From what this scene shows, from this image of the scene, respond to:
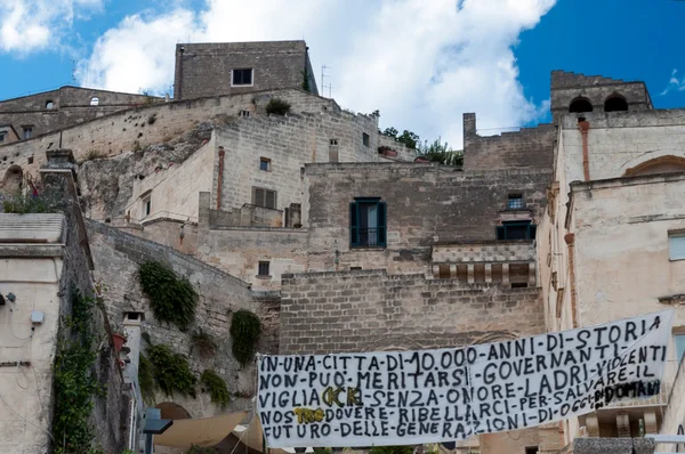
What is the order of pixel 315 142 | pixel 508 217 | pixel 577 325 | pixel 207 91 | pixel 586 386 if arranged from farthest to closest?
pixel 207 91
pixel 315 142
pixel 508 217
pixel 577 325
pixel 586 386

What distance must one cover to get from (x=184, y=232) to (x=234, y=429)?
12.5 meters

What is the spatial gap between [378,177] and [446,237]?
2.98 meters

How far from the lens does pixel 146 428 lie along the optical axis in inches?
995

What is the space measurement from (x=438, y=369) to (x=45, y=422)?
5.53 m

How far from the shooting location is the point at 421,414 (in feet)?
61.4

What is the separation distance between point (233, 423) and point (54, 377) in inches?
469

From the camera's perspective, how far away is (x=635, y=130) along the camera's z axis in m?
32.0

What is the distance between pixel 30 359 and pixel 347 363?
15.3 feet

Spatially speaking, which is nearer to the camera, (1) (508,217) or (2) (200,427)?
(2) (200,427)

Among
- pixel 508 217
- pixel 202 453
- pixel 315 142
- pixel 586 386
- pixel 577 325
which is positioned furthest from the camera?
pixel 315 142

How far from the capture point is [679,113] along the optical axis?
32688mm

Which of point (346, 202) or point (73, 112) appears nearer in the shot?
point (346, 202)

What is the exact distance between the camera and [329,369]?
19.2m

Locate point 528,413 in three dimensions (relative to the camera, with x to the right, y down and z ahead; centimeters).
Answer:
(255, 257, 1850)

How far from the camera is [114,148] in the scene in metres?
58.9

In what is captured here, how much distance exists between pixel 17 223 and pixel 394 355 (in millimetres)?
5557

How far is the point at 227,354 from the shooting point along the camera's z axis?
36594 mm

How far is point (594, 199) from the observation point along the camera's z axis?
27406 millimetres

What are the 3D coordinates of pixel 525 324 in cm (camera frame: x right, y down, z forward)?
(483, 257, 3547)

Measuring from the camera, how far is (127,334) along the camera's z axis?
2691cm

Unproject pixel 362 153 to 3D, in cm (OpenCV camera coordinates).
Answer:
(78, -289, 5281)

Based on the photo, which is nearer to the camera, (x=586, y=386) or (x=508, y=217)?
(x=586, y=386)
